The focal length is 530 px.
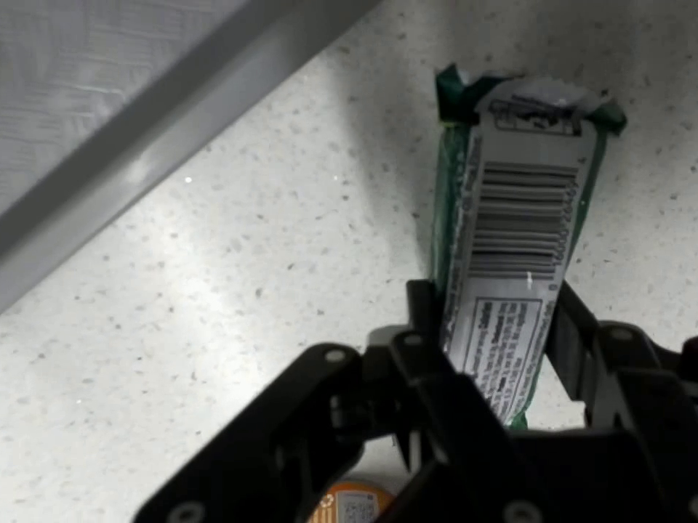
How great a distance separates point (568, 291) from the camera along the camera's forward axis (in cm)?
15.1

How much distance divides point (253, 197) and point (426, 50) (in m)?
0.070

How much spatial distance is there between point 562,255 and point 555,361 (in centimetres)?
3.4

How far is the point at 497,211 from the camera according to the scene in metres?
0.131

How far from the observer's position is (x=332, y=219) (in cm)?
17.6

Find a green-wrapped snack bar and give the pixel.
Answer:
(520, 224)

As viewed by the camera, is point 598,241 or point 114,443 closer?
point 598,241

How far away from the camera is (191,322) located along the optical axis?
0.192 metres

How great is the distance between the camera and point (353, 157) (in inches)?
6.58

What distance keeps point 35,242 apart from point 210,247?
48 mm

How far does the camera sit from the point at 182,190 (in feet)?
0.556

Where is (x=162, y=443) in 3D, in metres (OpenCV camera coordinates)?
(-0.073, 0.072, 0.217)

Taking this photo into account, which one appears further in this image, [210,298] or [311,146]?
[210,298]

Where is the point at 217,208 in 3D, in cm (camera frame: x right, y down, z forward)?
(-4.2, -1.7, 17.3)

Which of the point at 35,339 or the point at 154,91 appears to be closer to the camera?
the point at 154,91

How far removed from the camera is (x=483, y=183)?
5.05 inches

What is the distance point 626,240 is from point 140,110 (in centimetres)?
16.6

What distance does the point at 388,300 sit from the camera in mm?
192
